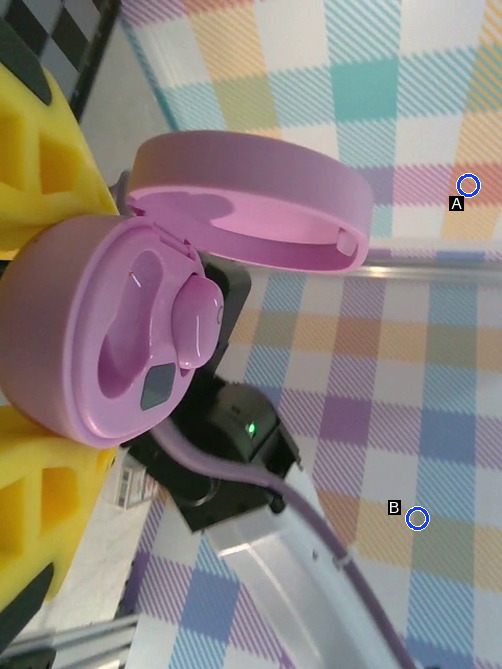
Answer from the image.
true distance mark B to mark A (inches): 21.7
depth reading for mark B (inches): 26.2
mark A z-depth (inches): 26.1
